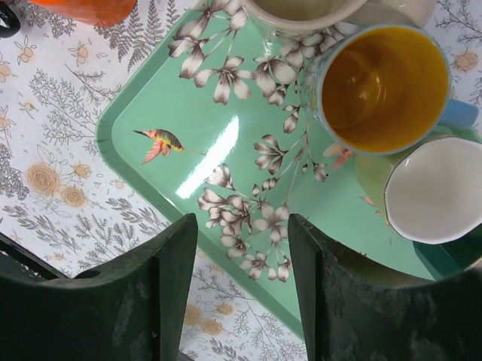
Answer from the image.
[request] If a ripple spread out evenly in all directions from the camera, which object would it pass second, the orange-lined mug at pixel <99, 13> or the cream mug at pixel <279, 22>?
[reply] the orange-lined mug
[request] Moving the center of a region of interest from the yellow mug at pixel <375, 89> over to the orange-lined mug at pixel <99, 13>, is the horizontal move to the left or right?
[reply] left
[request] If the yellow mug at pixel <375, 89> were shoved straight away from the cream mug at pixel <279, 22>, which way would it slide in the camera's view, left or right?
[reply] right
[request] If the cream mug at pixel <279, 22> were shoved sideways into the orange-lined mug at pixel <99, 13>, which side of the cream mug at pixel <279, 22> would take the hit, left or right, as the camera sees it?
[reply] left
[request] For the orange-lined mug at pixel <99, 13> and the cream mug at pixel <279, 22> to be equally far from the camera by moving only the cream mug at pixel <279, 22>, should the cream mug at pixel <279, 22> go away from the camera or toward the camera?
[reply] away from the camera
